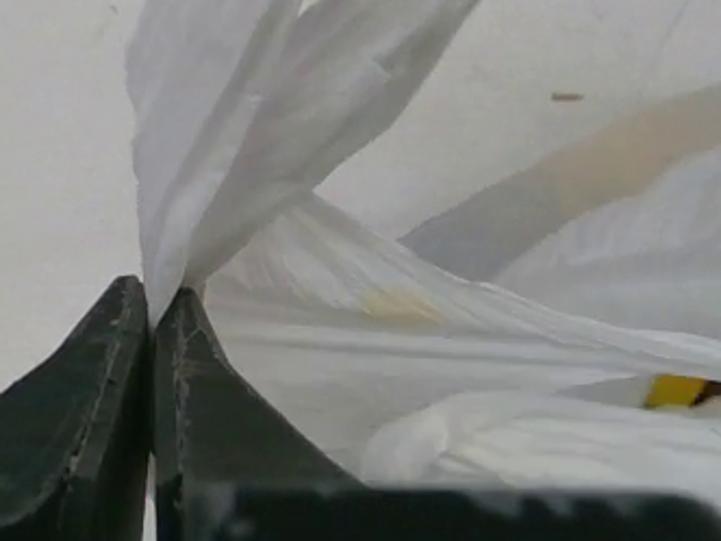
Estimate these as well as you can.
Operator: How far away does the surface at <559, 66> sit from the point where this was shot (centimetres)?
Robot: 41.2 cm
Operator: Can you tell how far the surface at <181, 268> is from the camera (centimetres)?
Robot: 14.2 cm
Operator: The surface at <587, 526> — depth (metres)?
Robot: 0.034 m
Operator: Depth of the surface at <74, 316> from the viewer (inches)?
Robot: 15.1 in
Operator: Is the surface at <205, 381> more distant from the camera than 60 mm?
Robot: Yes
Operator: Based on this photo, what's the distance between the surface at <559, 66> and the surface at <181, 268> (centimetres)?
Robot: 30.4 cm
